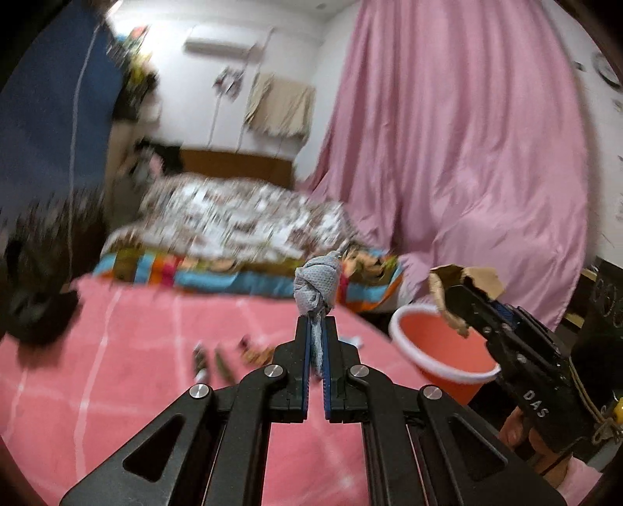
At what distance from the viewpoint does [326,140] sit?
1.893 metres

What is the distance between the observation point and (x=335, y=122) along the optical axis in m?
1.794

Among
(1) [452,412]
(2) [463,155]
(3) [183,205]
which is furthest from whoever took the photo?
(3) [183,205]

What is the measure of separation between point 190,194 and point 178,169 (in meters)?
1.195

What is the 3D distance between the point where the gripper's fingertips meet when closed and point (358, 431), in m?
0.141

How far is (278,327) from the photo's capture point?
328mm

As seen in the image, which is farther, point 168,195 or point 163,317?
point 168,195

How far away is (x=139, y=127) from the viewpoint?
1.729 m

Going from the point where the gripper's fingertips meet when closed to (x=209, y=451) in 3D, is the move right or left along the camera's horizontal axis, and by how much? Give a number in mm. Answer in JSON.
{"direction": "left", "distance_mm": 31}

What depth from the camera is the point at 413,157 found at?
4.046ft

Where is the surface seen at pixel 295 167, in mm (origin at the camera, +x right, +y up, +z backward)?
(-209, 1143, -2715)

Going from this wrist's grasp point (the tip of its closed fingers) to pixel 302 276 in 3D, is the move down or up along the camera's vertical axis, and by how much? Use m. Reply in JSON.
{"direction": "up", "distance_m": 0.028}

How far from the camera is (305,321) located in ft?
0.371

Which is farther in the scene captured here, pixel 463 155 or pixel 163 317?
pixel 463 155

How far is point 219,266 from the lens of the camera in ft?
2.309

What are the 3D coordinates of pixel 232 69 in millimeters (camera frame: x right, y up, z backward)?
(-916, 2204, -1940)

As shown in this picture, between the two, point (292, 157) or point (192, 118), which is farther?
point (292, 157)

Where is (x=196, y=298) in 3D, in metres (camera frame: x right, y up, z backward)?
(-0.190, -0.059, -0.355)

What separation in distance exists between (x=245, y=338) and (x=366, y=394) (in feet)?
0.801

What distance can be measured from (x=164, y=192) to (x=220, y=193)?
1.464ft

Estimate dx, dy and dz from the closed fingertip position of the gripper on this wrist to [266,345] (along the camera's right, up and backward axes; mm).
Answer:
(-58, -68, -154)

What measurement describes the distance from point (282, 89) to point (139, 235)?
246.9cm

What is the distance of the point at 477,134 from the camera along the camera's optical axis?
72.9cm

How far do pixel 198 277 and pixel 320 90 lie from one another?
8.695 ft

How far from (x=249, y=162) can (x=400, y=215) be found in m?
1.835

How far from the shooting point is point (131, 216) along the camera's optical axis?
1585 mm

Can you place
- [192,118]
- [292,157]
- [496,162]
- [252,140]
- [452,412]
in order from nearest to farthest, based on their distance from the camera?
[452,412], [496,162], [192,118], [252,140], [292,157]
